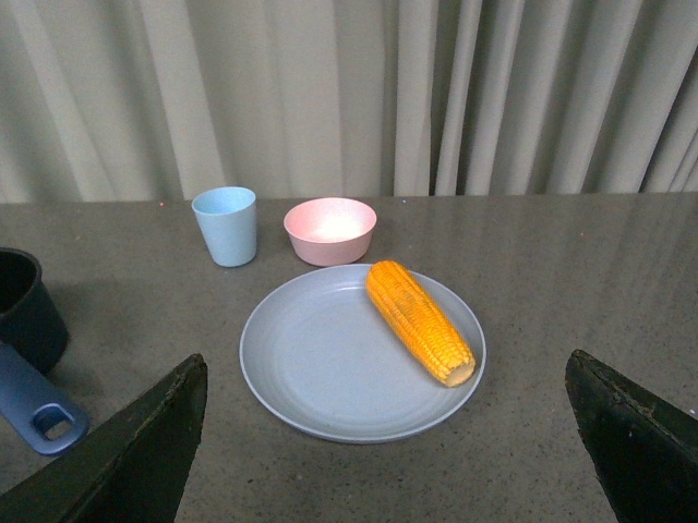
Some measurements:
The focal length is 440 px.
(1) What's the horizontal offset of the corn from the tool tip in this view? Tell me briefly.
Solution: Best guess: 1.9 inches to the right.
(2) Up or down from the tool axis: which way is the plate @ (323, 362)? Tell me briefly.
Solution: Move the gripper down.
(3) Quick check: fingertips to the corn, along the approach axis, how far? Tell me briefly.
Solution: Around 10.0 inches forward.
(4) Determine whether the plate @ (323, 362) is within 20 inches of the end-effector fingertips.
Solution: yes
